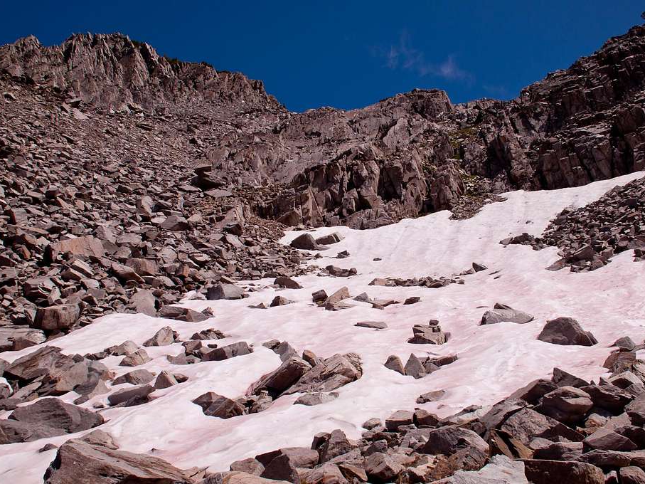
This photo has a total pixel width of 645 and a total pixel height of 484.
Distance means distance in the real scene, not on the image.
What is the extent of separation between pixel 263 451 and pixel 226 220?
25.3 metres

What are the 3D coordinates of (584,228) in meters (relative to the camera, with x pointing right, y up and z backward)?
(14.26, 0.72, -23.84)

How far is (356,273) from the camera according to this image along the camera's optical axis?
25784mm

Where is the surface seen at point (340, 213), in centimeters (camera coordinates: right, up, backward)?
(173, 266, -4091)

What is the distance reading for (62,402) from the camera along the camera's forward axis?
862cm

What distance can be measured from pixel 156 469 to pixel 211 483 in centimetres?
120

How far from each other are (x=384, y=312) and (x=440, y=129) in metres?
50.9

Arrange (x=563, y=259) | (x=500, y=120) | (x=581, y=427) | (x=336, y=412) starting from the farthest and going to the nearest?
(x=500, y=120)
(x=563, y=259)
(x=336, y=412)
(x=581, y=427)

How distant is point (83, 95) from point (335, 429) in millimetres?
61536

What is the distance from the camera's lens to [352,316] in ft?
52.3

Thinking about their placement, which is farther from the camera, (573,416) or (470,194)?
(470,194)

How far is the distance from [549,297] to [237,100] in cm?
6421

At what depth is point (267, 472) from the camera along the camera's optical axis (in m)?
5.74

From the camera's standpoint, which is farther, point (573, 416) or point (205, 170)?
point (205, 170)

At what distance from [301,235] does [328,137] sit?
32.4 m

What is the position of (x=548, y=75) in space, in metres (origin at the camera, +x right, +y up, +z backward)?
(32.13, 23.57, -62.27)

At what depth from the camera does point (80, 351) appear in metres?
12.6

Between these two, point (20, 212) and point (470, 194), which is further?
point (470, 194)

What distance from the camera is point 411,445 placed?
621 centimetres

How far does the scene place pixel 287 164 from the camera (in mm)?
51971

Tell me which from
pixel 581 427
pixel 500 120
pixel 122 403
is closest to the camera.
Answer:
pixel 581 427

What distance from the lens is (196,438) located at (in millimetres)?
7915

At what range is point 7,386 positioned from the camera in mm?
10212
